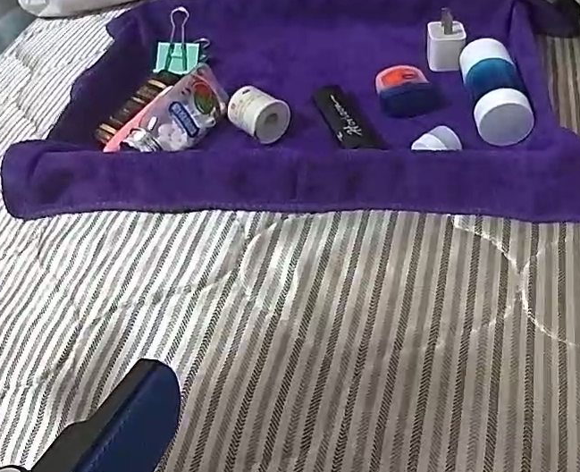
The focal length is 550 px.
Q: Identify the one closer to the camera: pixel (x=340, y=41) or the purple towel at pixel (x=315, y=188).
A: the purple towel at pixel (x=315, y=188)
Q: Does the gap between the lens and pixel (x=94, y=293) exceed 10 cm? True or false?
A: true
